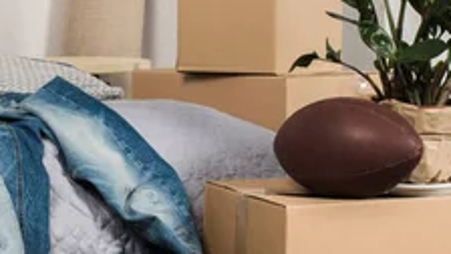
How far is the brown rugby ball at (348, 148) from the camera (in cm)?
168.4
